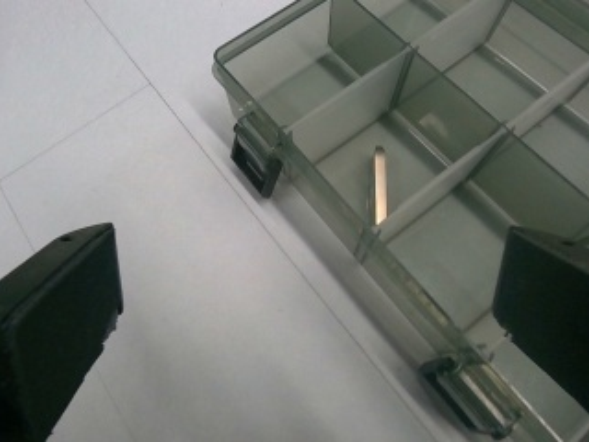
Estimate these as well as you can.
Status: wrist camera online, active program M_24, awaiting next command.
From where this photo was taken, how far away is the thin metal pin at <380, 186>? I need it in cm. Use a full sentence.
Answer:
The image puts the thin metal pin at <380, 186> at a depth of 17.7 cm.
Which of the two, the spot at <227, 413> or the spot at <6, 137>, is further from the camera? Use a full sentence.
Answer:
Looking at the spot at <227, 413> and the spot at <6, 137>, the one further back is the spot at <6, 137>.
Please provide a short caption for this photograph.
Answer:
Gripper above a divided plastic box
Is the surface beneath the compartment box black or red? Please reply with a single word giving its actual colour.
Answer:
White
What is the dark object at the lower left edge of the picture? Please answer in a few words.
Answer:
A gripper finger
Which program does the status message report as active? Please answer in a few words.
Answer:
M_24
